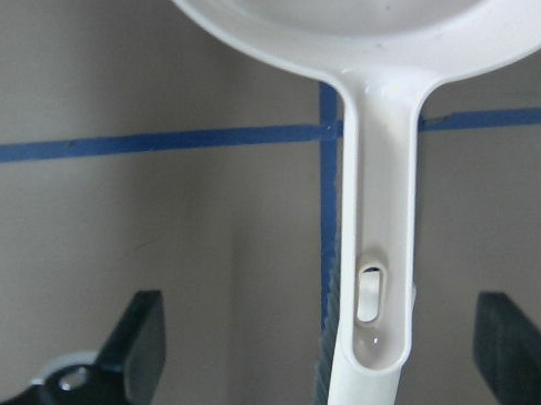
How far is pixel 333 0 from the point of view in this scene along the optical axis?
0.251m

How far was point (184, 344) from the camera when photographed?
310mm

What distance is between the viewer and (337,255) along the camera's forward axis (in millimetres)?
295

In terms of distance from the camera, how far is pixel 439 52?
9.57 inches

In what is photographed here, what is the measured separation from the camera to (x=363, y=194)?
230mm

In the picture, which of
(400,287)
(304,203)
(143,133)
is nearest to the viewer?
(400,287)

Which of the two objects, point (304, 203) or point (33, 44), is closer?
point (33, 44)

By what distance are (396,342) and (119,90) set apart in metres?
0.184

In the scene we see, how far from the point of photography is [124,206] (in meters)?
0.279

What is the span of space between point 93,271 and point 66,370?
19.7cm

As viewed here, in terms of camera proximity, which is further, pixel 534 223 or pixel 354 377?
pixel 534 223

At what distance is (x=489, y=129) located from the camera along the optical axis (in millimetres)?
285

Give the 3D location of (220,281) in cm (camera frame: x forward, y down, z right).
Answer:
(29.9, 4.6, -2.9)

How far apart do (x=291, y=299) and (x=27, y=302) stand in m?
0.150

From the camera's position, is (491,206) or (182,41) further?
(491,206)

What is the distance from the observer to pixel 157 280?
0.295m

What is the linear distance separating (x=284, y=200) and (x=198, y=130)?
6.1 cm

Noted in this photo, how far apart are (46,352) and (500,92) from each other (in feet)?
0.975

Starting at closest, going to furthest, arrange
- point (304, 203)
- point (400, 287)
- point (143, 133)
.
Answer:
point (400, 287)
point (143, 133)
point (304, 203)

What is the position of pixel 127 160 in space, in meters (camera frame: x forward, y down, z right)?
(0.270, -0.022, -0.075)

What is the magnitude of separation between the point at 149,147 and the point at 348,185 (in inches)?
4.25

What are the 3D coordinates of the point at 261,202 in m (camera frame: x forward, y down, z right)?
(0.285, 0.000, -0.005)

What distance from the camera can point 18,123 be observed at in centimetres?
25.9
